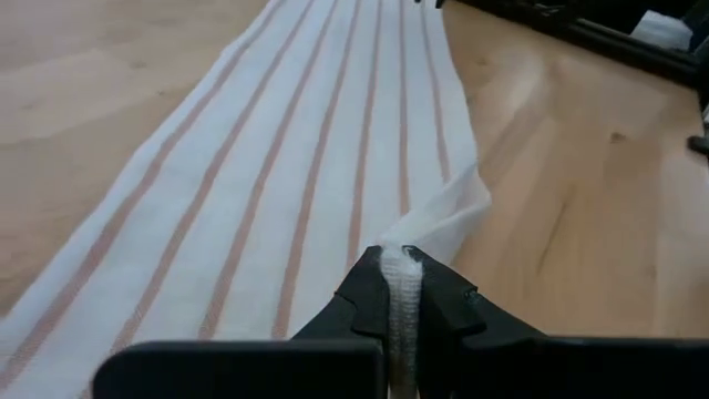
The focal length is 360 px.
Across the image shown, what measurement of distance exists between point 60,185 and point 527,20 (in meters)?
0.670

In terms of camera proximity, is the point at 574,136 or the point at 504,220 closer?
the point at 504,220

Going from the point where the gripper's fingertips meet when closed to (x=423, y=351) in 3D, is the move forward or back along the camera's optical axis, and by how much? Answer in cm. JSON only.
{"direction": "back", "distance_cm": 3.4}

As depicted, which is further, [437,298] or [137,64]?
[137,64]

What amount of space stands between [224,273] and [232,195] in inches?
2.19

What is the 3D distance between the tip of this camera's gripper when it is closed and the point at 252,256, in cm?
10.9

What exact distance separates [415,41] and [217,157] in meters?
0.321

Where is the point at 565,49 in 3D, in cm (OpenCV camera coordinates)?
(32.1, -23.6, 54.8)

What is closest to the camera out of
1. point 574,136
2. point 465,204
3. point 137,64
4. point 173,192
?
point 173,192

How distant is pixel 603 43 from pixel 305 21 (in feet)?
1.527

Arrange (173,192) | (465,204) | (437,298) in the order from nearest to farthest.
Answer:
(437,298) → (173,192) → (465,204)

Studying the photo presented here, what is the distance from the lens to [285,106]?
0.981 ft

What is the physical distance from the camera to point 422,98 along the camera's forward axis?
353 millimetres

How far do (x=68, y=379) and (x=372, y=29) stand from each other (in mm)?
450

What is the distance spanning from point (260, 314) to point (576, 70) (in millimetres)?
527

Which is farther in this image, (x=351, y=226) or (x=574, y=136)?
(x=574, y=136)

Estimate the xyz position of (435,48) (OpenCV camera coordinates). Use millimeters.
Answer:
(99, -195, 451)

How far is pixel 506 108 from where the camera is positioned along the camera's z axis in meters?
0.372

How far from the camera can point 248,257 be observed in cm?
19.4

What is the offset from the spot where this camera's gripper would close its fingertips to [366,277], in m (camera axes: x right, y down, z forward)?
(-0.008, -0.002, -0.029)

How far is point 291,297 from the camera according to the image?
0.182 meters

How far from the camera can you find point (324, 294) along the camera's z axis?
0.187 metres

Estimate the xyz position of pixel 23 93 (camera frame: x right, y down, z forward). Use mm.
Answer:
(-239, -78, 254)

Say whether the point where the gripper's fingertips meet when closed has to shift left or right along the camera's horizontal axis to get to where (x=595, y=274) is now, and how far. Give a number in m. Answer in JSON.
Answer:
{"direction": "right", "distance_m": 0.145}

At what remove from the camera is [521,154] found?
0.315m

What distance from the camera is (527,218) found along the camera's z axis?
0.258 metres

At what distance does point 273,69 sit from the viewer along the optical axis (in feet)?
1.113
